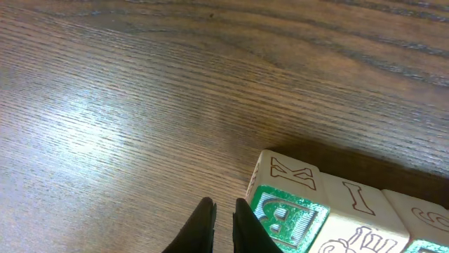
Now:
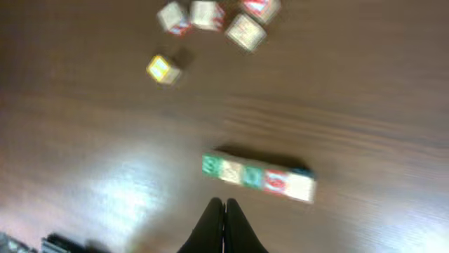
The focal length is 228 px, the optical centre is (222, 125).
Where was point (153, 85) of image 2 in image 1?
out of view
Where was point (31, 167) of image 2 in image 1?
out of view
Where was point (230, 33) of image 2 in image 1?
out of view
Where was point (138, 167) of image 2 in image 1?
[49, 172]
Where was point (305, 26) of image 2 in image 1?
out of view
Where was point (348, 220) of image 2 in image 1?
out of view
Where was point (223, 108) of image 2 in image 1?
[344, 20]
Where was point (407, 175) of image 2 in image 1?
out of view
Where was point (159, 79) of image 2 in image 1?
out of view
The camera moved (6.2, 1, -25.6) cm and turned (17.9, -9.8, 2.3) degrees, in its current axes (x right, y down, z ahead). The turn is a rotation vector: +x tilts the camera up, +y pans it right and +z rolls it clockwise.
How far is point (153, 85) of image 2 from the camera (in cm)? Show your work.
Match in image 1: out of view, so can't triangulate
Depth by eye ≈ 38.8 cm
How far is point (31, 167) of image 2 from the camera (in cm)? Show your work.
Match in image 1: out of view, so can't triangulate
Depth by eye ≈ 52.4 cm
